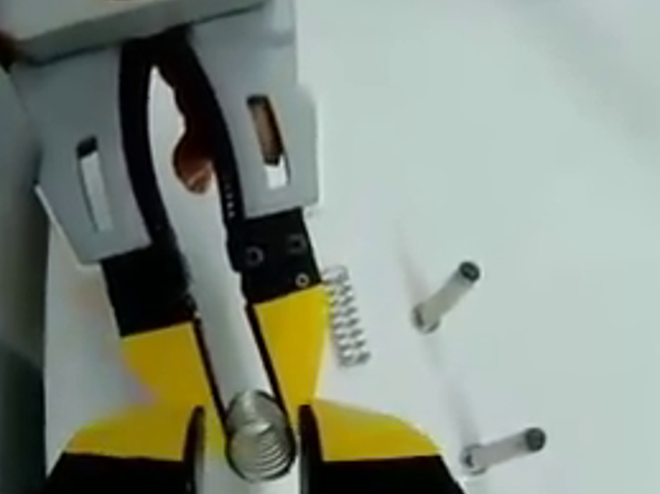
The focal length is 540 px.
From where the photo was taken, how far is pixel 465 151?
1.195ft

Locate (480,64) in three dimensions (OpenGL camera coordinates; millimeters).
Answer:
(129, 146, -420)

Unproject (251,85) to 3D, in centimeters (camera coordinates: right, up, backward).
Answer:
(-2.1, 4.5, -14.3)

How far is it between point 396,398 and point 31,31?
0.232 m

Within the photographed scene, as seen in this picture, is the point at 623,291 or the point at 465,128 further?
the point at 465,128

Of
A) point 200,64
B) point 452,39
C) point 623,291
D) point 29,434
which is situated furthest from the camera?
point 452,39

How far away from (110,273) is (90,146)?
3.6cm

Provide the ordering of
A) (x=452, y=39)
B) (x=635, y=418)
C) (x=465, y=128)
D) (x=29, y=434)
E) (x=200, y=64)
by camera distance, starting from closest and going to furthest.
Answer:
(x=200, y=64) < (x=29, y=434) < (x=635, y=418) < (x=465, y=128) < (x=452, y=39)

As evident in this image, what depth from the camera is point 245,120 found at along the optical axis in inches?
5.72

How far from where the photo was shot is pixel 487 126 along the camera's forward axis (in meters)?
0.384

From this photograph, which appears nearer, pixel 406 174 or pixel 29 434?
pixel 29 434

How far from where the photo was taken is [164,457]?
0.293 ft

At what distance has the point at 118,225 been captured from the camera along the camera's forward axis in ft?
0.454

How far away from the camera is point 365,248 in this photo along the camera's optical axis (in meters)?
0.310

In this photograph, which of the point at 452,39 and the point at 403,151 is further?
the point at 452,39

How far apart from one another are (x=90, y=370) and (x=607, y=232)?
13.49 inches

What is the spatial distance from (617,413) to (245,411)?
250mm

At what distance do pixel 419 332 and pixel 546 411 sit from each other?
0.089m

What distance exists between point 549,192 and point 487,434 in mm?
179

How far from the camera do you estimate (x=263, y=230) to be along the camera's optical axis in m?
0.150

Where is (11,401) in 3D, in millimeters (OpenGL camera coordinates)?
(-161, -87, -240)

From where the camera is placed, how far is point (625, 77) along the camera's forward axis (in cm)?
46.6

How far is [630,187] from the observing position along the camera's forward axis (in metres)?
0.385
